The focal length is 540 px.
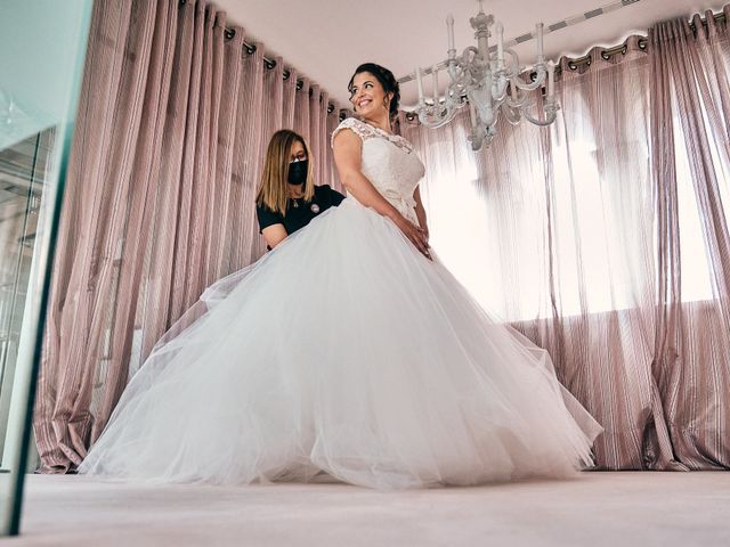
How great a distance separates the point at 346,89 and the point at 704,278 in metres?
2.40

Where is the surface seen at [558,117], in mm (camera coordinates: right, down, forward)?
(1171, -943, 3291)

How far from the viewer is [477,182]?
347 cm

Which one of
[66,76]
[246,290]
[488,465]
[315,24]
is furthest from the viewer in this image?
[315,24]

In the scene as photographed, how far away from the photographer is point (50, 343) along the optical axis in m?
1.96

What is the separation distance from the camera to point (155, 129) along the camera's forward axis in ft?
8.14

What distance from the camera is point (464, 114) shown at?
3594 millimetres

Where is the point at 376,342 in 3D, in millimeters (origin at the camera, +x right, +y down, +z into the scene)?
(30, 176, 1383)

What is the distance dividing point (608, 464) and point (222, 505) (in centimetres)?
236

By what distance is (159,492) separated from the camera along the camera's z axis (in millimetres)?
1036

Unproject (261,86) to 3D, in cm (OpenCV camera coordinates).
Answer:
(-60, -109, 314)

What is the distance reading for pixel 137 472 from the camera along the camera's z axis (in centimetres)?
140

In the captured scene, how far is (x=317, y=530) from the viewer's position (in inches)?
24.5

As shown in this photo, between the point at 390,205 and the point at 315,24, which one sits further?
the point at 315,24

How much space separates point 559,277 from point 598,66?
129 centimetres

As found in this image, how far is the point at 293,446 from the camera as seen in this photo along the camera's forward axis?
1.34 meters

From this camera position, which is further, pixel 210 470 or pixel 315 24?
pixel 315 24

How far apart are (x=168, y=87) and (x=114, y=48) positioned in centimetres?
27

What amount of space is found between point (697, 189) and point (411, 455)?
2.38 metres

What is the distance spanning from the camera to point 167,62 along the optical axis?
260cm

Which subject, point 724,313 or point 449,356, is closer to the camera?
point 449,356

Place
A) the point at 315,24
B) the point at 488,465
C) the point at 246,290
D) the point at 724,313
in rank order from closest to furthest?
the point at 488,465 → the point at 246,290 → the point at 724,313 → the point at 315,24

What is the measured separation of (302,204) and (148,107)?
0.82 meters
